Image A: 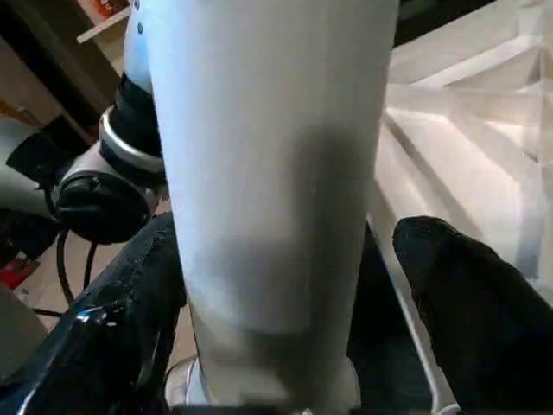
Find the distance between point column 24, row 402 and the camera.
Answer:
approximately 4.8 cm
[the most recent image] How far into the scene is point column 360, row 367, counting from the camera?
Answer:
approximately 22.8 cm
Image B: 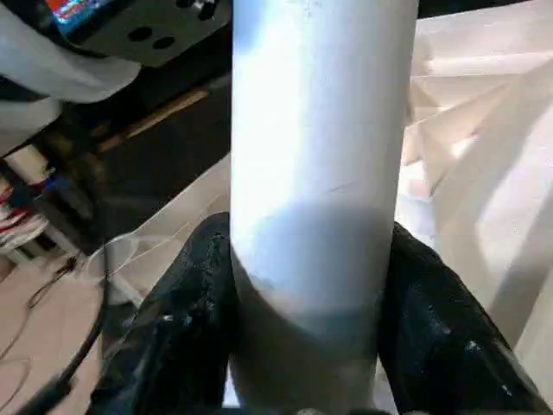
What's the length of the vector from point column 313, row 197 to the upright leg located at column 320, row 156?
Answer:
approximately 0.9 cm
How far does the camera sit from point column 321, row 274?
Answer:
approximately 7.4 cm
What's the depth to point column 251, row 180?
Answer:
approximately 7.7 cm
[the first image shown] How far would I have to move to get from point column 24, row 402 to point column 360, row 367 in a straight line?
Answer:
approximately 21.7 cm
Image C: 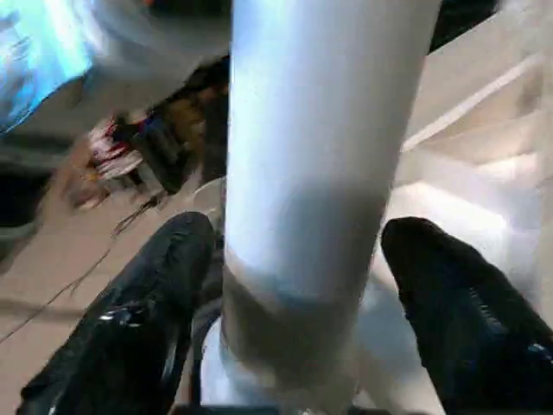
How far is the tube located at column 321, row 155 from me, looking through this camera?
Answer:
approximately 6.8 cm
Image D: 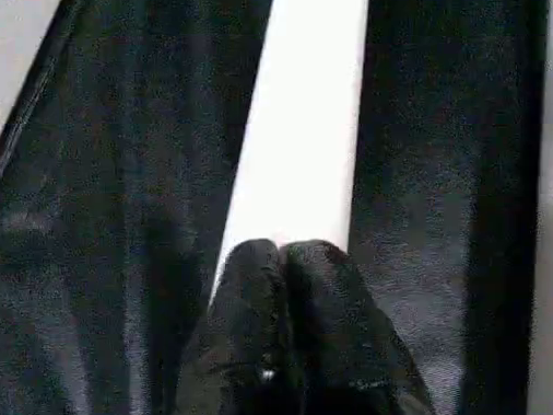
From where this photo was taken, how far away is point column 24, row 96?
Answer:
approximately 18.2 cm
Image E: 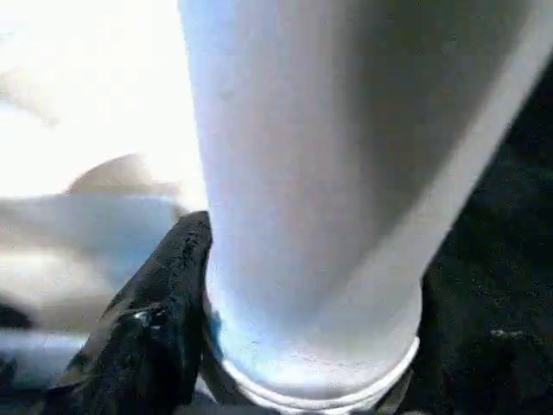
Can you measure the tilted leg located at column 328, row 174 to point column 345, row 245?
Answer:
approximately 1.3 cm
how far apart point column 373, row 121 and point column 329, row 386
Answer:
approximately 6.1 cm
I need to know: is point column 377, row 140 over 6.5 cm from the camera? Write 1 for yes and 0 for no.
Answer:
0
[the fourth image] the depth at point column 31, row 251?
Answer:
approximately 16.3 cm
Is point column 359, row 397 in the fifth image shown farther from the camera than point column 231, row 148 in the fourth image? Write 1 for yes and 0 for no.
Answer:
0
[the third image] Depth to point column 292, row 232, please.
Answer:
approximately 7.3 cm
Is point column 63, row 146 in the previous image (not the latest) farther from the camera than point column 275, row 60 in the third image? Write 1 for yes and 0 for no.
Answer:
1
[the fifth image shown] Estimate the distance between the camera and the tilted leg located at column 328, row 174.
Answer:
approximately 4.6 cm
